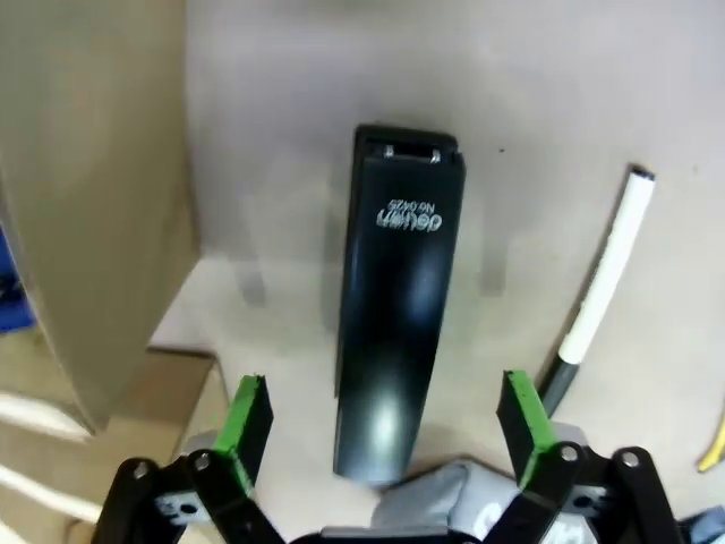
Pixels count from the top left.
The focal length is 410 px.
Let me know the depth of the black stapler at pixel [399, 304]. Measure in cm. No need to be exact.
The camera is 11 centimeters from the black stapler at pixel [399, 304].
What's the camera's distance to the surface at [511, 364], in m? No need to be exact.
0.18 meters.
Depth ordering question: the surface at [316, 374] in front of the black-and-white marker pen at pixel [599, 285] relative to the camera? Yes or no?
no
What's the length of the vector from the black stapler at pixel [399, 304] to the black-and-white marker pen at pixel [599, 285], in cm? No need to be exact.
Approximately 10 centimeters.
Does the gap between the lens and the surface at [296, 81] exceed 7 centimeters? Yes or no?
yes
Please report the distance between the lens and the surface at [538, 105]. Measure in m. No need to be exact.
Its depth is about 0.12 meters.
